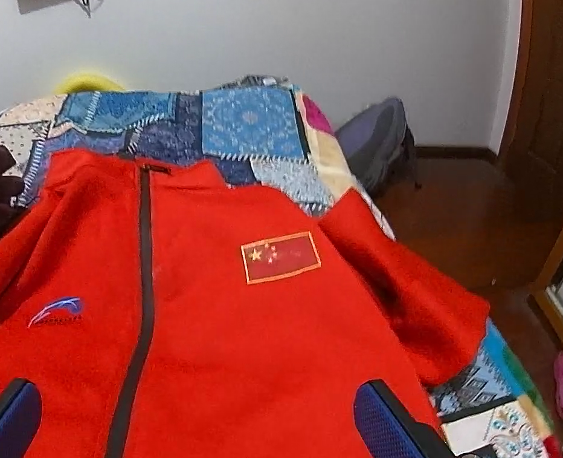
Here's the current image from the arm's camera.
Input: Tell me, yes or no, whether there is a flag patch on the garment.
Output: Yes, there is a flag patch on the garment.
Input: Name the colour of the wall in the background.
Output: The wall is light grey.
Input: Hey, which is nearer the camera, the blue logo at column 57, row 314 or the red zip jacket at column 206, row 339?
Output: The red zip jacket
Input: Quick check: how far is the red zip jacket at column 206, row 339 from the spot at column 395, row 207?
Output: 1255 mm
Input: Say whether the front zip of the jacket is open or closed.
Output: The jacket's front zip is closed.
